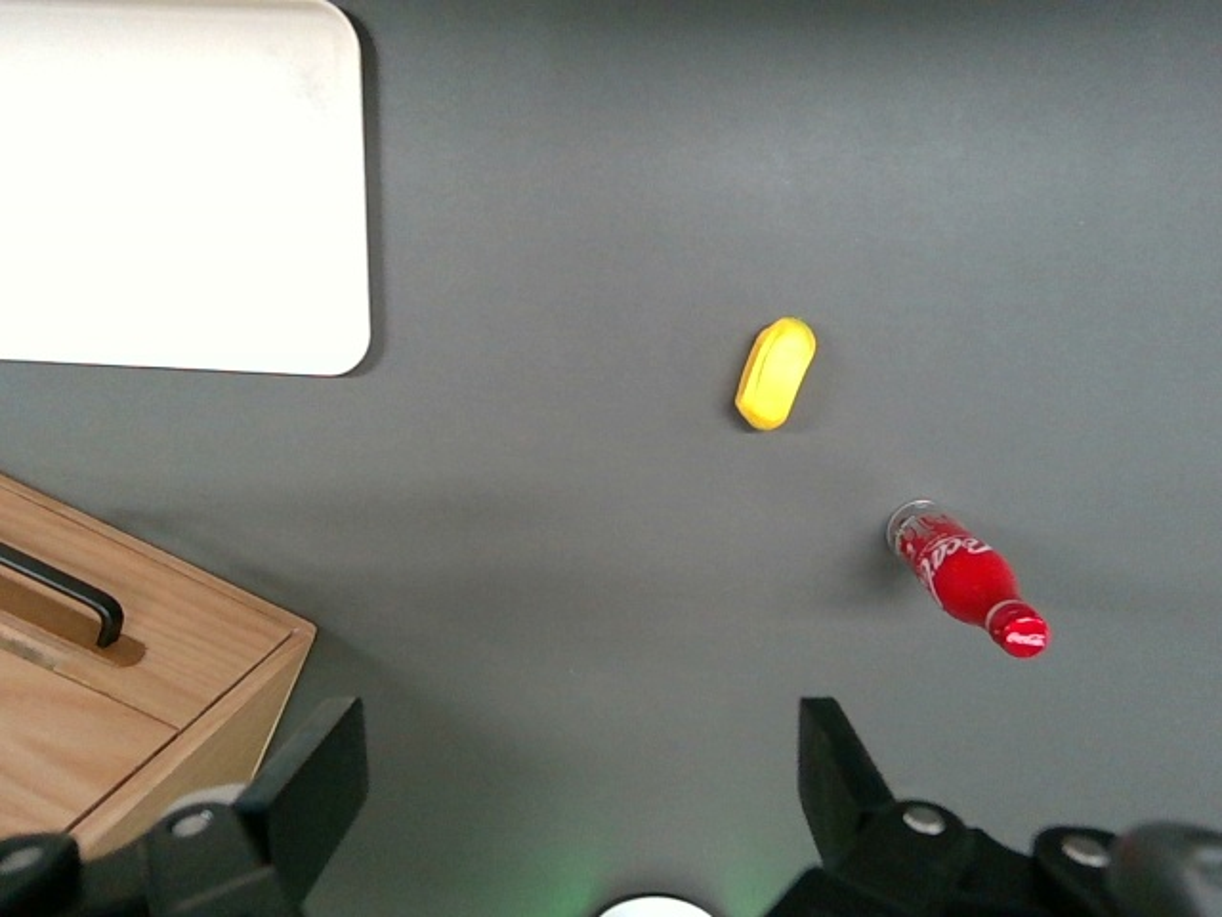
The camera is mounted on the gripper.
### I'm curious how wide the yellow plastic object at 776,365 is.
0.041 metres

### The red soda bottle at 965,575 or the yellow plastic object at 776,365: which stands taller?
the red soda bottle

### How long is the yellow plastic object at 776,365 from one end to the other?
0.080 metres

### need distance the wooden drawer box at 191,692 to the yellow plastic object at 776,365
0.461 metres

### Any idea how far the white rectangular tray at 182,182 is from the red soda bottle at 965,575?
0.622 metres

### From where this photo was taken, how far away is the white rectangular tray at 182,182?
0.547 metres

